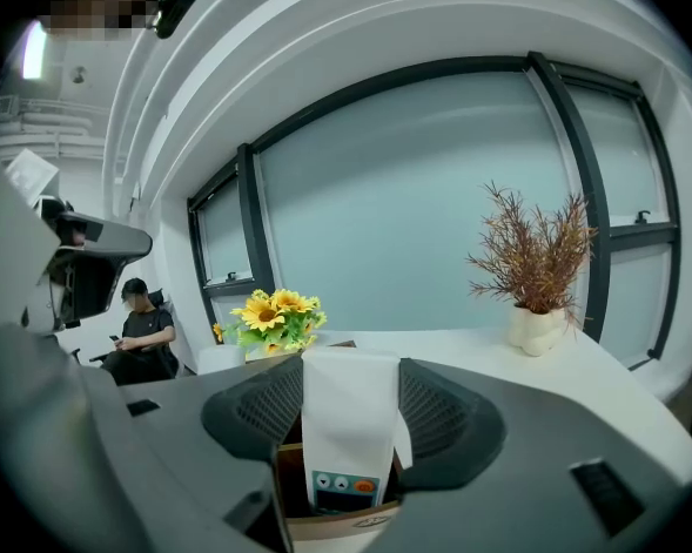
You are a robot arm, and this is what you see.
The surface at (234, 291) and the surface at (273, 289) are 42.0 cm apart.
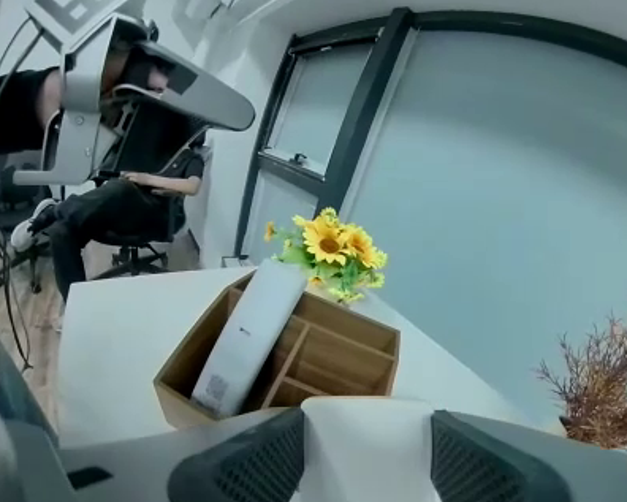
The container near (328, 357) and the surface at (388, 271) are 77.5 cm apart.
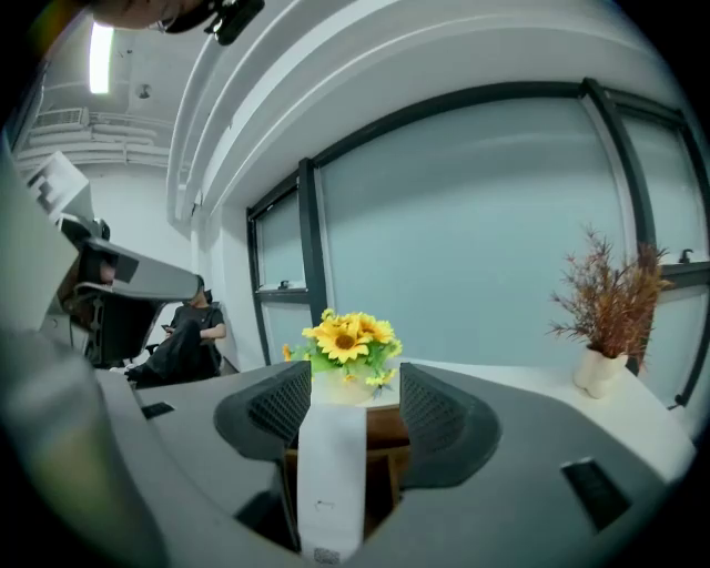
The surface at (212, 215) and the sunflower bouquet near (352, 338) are 219.9 cm apart.
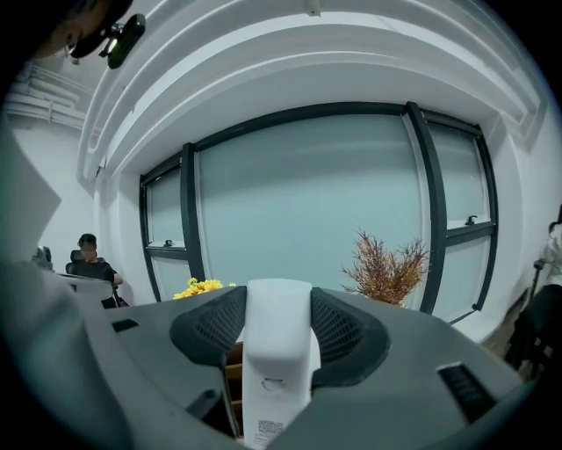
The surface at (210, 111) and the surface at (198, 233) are 84.9 cm apart.
